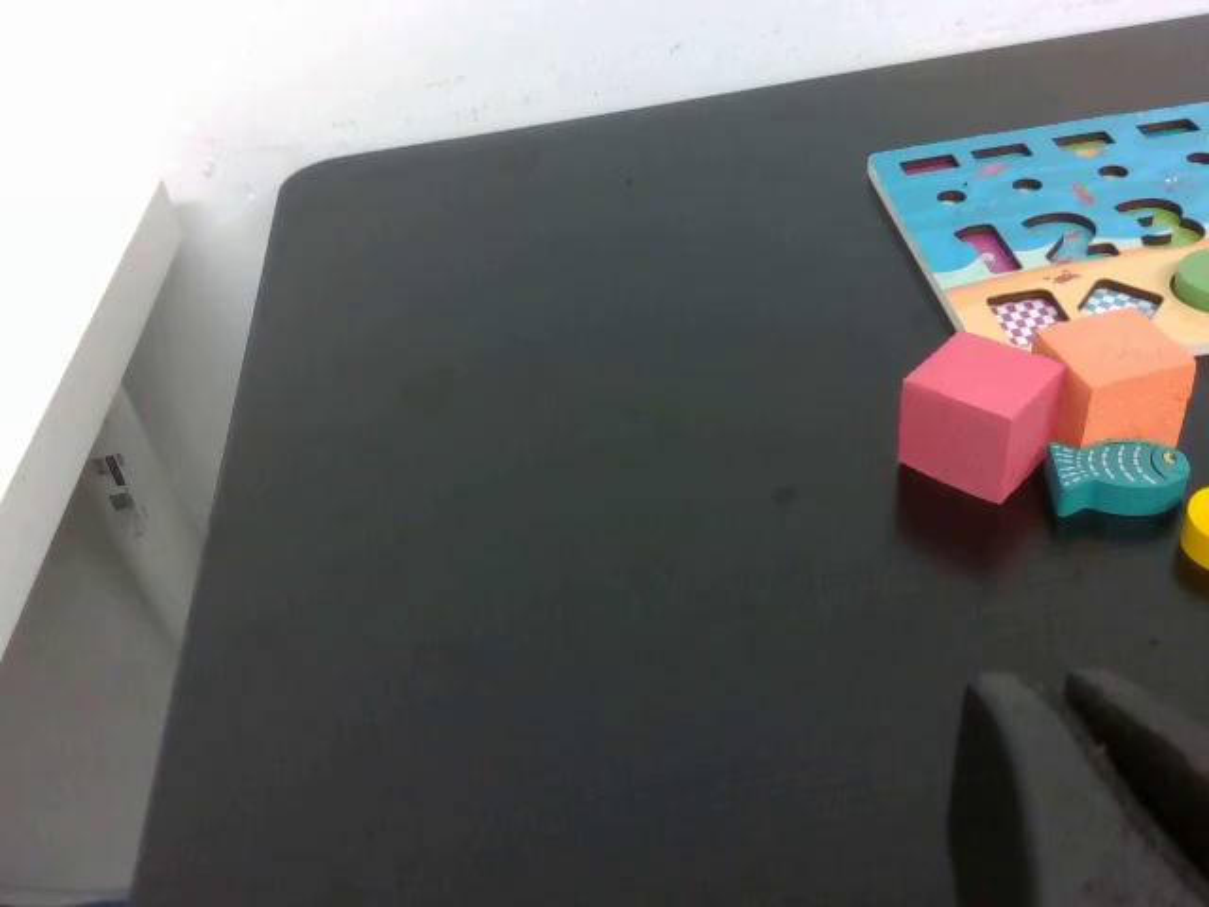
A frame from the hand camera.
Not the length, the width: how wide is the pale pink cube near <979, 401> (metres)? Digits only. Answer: 0.048
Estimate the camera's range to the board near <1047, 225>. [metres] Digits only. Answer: 0.478
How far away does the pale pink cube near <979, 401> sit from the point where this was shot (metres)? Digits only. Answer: 0.347
